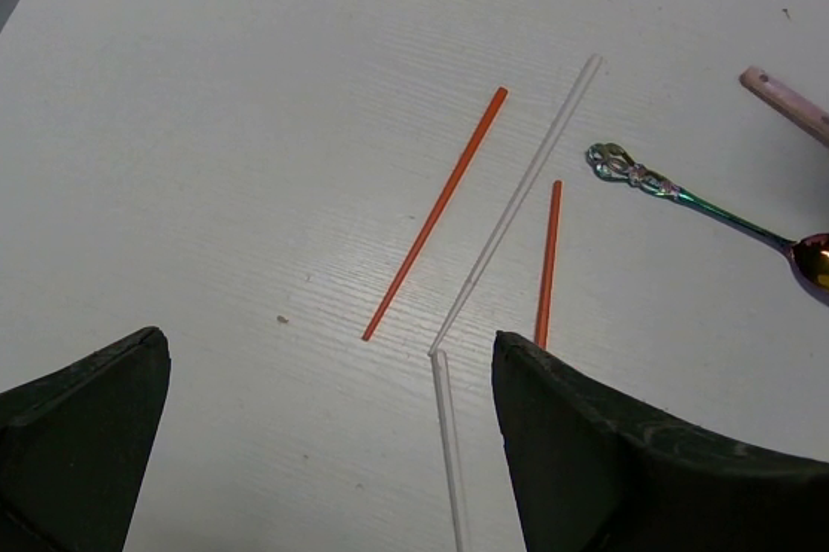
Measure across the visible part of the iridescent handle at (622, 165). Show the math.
Actual span ≈ 5.8 cm
Opposite edges: (585, 153), (673, 183)
Apparent span = √((673 - 585)² + (183 - 153)²) = 93 px
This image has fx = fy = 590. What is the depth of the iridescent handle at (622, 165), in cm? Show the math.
Distance = focal length · actual span / apparent span = 590 · 5.8 / 93 = 36.8 cm
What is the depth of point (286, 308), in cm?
34.9
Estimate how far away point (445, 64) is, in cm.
39.0
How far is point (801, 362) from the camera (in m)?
0.34
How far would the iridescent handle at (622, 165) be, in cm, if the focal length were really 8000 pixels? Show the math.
Distance = focal length · actual span / apparent span = 8000 · 5.8 / 93 = 498.9 cm
